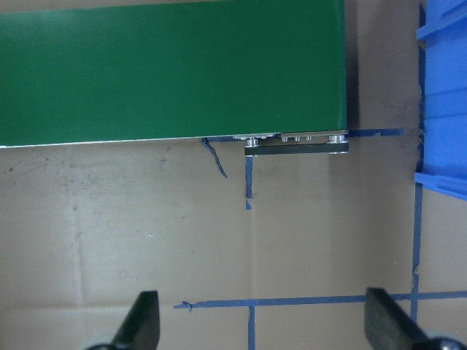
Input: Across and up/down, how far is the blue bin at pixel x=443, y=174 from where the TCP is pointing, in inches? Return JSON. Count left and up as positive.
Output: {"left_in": -9.5, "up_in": 1.4}
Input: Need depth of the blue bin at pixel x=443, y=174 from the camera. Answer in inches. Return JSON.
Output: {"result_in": 16.2}
